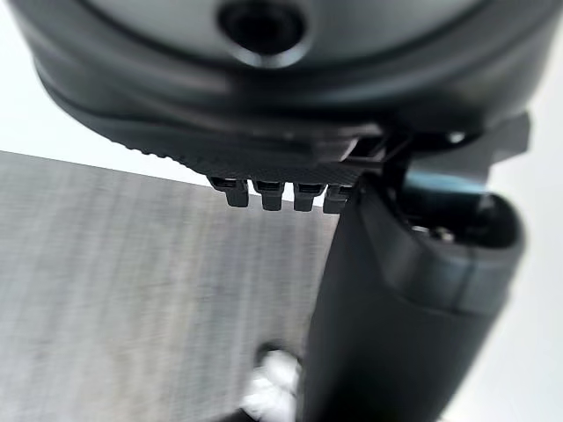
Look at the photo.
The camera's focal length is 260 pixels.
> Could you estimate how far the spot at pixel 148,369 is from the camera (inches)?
22.7 in
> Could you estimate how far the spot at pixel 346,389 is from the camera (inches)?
2.4 in
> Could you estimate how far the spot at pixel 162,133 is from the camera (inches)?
2.4 in
